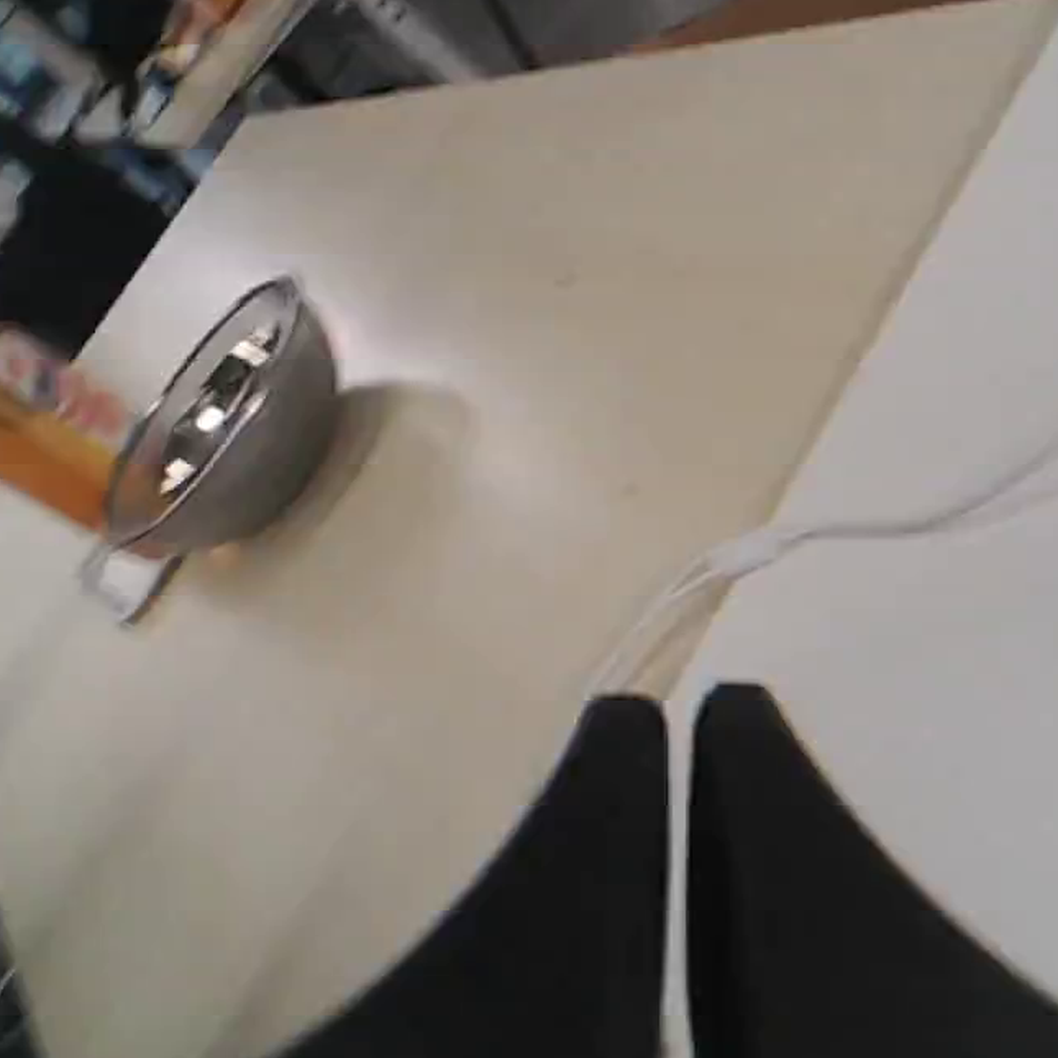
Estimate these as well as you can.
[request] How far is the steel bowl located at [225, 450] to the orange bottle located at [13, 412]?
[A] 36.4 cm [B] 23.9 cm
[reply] [B]
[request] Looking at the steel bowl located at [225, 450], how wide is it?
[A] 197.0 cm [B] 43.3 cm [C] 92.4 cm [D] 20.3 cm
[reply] [D]
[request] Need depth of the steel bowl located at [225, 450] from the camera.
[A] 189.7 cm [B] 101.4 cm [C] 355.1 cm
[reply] [B]
